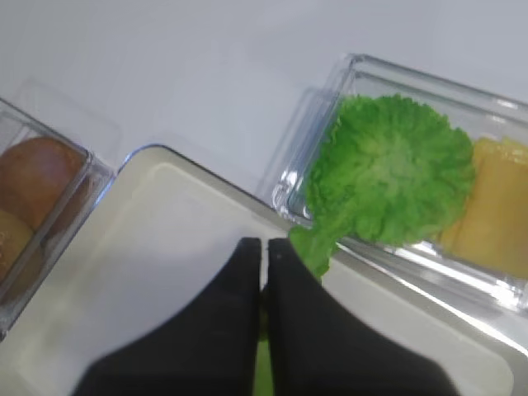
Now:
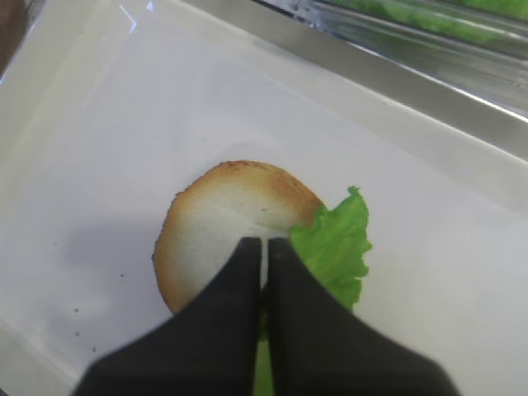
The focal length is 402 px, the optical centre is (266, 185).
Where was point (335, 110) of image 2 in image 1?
hidden
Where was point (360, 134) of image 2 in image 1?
hidden
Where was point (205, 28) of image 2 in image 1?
[219, 204]
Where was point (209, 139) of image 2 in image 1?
hidden
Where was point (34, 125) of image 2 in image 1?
[91, 265]
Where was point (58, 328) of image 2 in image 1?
out of view
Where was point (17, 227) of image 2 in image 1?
[75, 343]
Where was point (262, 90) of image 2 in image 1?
hidden
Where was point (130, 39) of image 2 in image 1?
[166, 207]
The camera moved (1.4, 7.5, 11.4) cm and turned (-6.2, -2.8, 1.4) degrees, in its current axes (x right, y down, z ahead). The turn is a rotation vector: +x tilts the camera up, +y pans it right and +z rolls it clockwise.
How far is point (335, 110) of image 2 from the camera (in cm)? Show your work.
Match in image 1: hidden, so can't triangulate
Depth by eye ≈ 22.1 cm
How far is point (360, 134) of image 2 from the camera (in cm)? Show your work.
Match in image 1: hidden, so can't triangulate
Depth by eye ≈ 21.6 cm
